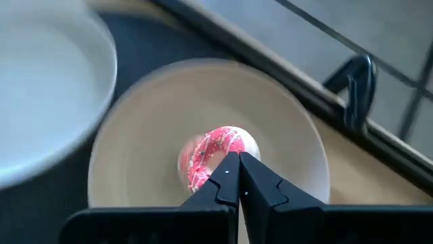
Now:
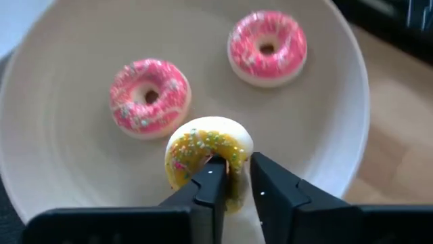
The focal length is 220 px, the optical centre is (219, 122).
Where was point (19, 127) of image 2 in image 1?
[101, 195]
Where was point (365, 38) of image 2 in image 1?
[322, 127]
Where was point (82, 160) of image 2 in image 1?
hidden
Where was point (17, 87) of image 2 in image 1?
[98, 164]
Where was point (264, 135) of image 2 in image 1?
hidden
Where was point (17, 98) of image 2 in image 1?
[98, 173]
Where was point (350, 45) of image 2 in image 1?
[316, 140]
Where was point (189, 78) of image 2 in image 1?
hidden
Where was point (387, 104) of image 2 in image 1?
[336, 172]
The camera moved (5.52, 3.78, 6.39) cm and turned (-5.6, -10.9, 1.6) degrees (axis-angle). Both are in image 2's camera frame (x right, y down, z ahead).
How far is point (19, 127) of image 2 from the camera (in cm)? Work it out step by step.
In image 1: (101, 195)
Lens distortion: small
Without the rotation = (101, 195) rotated by (5.6, 10.9, -1.6) degrees = (154, 170)
Disparity in x = 154 - 19 = 135 px
Pixels from centre = 154 - 219 = -65 px
Depth = (focal length * move right - pixels from centre * move ahead) / disparity = (220 * 5.52 - (-65) * 6.39) / 135 = (1214.4 - (-415.35)) / 135 = 1629.75 / 135 = 12.1 cm
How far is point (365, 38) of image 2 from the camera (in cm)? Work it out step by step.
In image 1: (322, 127)
Lens distortion: small
Without the rotation = (322, 127) rotated by (5.6, 10.9, -1.6) degrees = (379, 101)
Disparity in y = 101 - 38 = 63 px
Pixels from centre = 101 - 122 = -21 px
Depth = (focal length * move down - pixels from centre * move ahead) / disparity = (220 * 3.78 - (-21) * 6.39) / 63 = (831.6 - (-134.19)) / 63 = 965.79 / 63 = 15.3 cm
